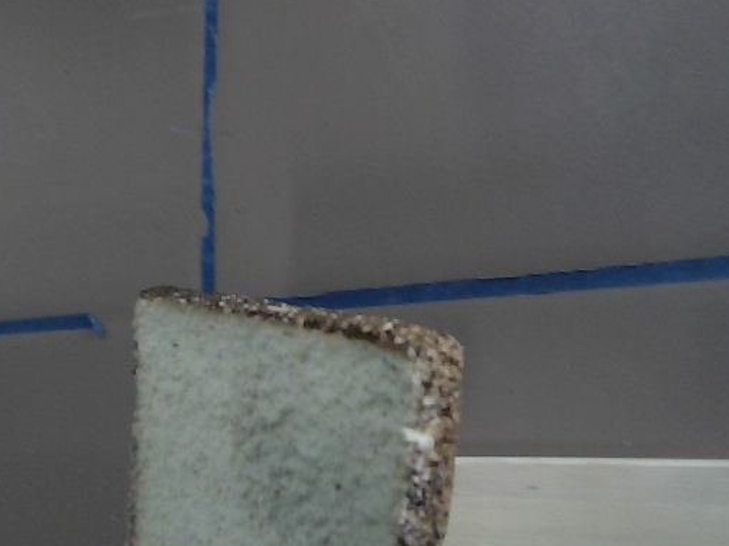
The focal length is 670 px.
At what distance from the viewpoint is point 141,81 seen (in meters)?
0.438

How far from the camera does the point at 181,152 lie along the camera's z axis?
417mm

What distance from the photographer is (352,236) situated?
367 mm

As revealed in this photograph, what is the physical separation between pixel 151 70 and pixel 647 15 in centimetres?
30.0

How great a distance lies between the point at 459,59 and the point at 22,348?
33.5 cm

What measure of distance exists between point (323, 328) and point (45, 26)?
1.461 feet

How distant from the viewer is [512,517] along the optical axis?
0.303 m

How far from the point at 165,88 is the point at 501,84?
0.715ft

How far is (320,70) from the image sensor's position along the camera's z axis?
1.279 feet

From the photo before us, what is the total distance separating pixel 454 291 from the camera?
342mm

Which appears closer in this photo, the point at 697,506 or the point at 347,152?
the point at 697,506

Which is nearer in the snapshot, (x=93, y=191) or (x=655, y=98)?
(x=655, y=98)

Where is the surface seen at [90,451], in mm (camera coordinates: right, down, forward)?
(-168, 110, 407)

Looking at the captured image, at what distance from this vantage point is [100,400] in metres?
0.410

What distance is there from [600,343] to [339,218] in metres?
0.149

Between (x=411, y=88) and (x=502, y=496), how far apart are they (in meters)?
0.214

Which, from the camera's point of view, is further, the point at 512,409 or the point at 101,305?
the point at 101,305

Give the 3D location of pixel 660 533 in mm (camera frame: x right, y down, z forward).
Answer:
(121, 107, 282)

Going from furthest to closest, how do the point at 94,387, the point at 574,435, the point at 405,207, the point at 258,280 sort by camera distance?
the point at 94,387
the point at 258,280
the point at 405,207
the point at 574,435

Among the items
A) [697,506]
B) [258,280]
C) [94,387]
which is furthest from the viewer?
[94,387]

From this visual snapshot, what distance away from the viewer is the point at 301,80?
39.3 centimetres

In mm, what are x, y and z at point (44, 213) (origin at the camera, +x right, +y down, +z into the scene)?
(-221, -41, 451)

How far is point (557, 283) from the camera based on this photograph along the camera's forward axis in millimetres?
325
